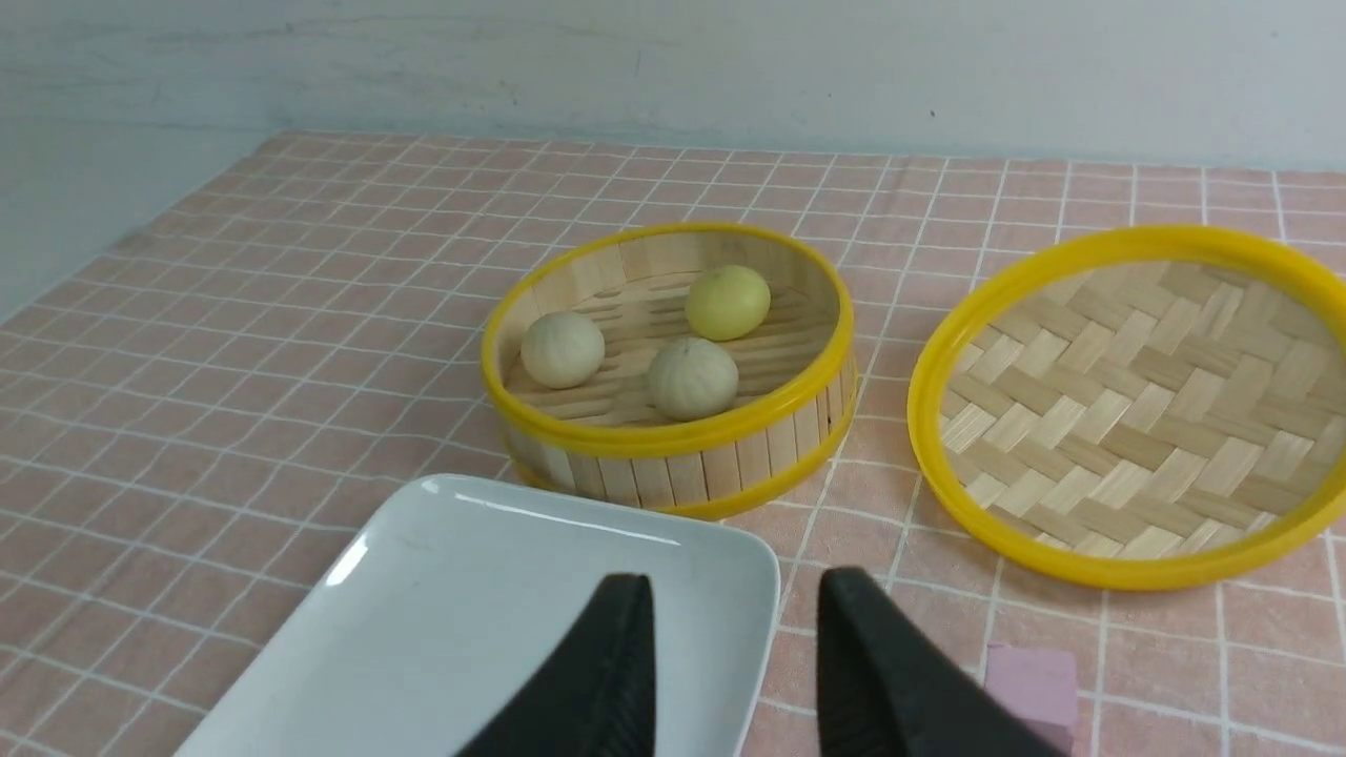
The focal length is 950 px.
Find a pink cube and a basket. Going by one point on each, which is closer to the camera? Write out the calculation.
Pink cube: at (1031, 684), depth ≈ 38.2 cm
Basket: at (595, 448), depth ≈ 49.4 cm
Comparison: 38.2 < 49.4
Answer: pink cube
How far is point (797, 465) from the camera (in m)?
0.528
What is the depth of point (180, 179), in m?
1.021
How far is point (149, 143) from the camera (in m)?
1.119
